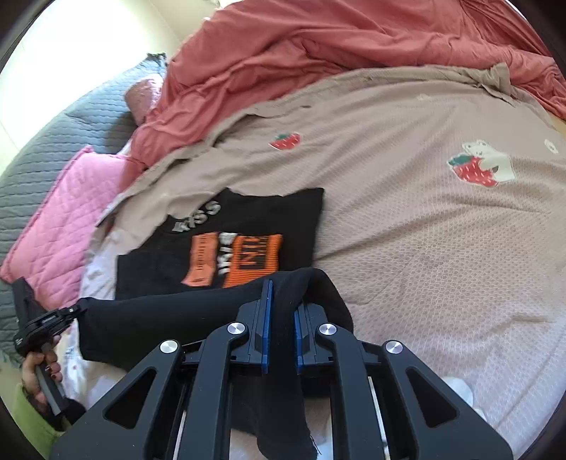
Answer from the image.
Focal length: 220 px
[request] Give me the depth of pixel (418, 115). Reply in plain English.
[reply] Pixel (418, 115) lies at roughly 0.255 m from the camera.
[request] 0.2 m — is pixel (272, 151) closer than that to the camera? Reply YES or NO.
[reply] NO
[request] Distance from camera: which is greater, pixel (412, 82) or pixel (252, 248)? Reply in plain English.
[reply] For pixel (412, 82) versus pixel (252, 248), the deeper object is pixel (412, 82).
